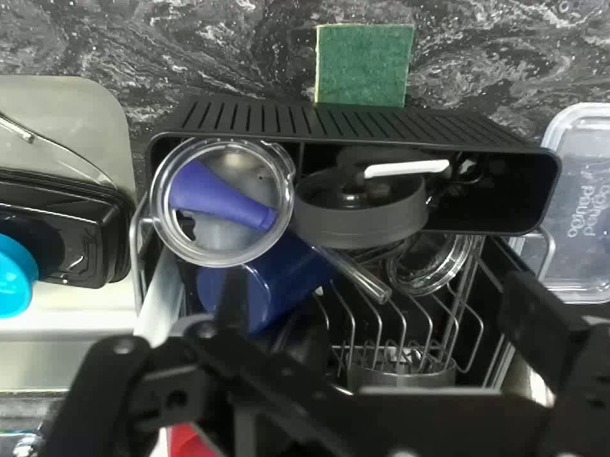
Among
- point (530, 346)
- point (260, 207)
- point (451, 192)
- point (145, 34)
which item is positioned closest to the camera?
point (530, 346)

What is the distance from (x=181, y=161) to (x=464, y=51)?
28.7 centimetres

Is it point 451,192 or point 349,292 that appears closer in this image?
point 451,192

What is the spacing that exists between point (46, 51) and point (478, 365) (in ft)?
1.559

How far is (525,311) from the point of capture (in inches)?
5.77

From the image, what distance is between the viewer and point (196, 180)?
0.961ft

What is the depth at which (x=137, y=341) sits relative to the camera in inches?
4.30

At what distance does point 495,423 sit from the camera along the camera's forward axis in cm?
8.9

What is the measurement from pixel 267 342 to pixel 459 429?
251 millimetres

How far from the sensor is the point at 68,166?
0.581m

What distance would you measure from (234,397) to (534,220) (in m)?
0.295

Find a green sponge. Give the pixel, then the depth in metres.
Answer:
(364,64), 0.409 metres

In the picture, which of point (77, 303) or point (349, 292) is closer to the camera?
point (349, 292)

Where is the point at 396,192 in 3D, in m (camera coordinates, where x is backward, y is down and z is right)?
(-0.261, -0.020, 0.051)

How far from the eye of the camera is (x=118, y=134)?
1.862ft

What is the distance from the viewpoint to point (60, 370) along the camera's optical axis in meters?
0.623

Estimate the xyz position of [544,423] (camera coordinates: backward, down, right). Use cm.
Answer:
(-8.0, 3.3, 4.0)

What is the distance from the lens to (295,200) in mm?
271
